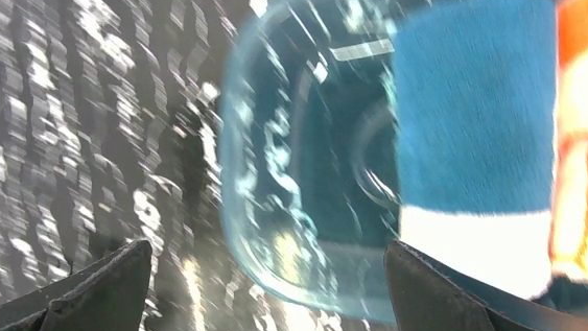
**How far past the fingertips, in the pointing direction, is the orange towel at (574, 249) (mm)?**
Looks like 50 mm.

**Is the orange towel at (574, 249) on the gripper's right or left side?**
My answer: right.

